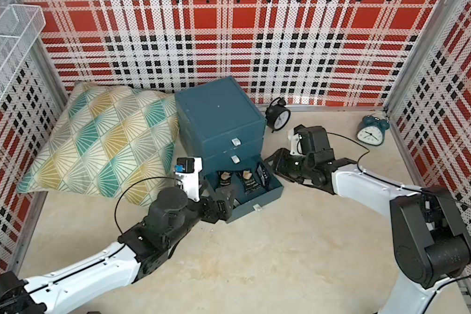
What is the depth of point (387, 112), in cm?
125.8
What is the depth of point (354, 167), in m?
0.682
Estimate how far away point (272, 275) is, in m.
0.867
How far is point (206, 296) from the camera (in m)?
0.837
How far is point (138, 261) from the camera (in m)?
0.579
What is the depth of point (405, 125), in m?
1.202
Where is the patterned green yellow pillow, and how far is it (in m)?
(115, 142), 0.943 m
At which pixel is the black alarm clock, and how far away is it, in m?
(278, 115), 1.124 m
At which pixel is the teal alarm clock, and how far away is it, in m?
(371, 129), 1.098 m
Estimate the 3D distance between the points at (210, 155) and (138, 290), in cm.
38.4
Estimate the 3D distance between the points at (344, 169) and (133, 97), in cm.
64.7
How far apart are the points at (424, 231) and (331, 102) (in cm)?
83.4
